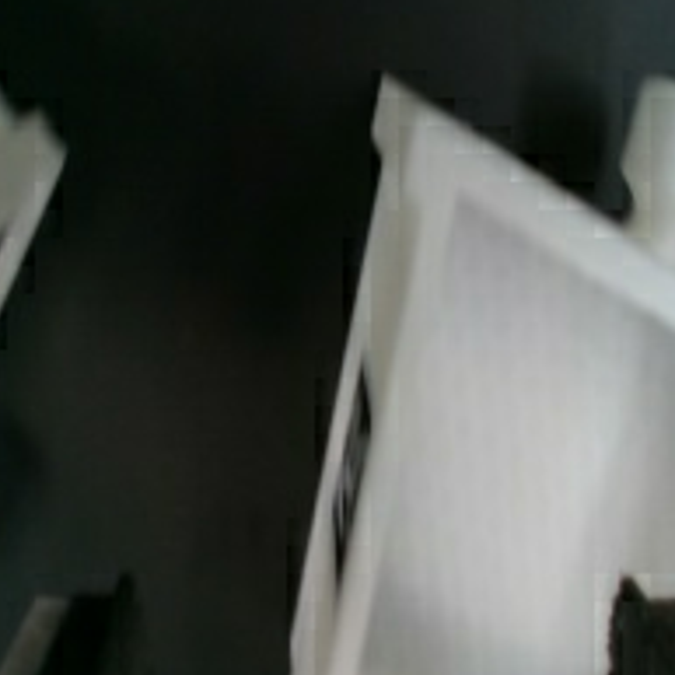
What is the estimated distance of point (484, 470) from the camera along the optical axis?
0.139 m

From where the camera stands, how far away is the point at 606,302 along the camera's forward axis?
0.438 ft

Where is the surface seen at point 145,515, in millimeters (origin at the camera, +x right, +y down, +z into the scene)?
(-46, 24, 133)

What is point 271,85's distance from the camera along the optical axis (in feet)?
0.394

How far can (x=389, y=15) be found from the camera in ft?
0.389

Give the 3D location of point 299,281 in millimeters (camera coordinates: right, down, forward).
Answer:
(-9, -7, 127)

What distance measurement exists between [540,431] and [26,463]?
0.405ft

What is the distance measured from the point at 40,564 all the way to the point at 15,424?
0.020m

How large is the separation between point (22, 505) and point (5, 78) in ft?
0.179

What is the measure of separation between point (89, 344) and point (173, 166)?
3.0 cm

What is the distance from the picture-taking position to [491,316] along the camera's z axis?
13.2cm

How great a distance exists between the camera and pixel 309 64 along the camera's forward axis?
0.120 metres

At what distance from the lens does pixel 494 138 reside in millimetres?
125

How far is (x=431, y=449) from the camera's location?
0.450 ft

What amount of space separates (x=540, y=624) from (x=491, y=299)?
0.054 meters

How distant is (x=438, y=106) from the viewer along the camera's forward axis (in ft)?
0.403

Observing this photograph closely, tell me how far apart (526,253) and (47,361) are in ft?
0.364

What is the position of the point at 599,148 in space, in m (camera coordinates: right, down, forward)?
(0.060, -0.024, 0.126)

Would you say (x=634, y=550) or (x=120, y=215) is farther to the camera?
(x=634, y=550)

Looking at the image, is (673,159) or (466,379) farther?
(466,379)
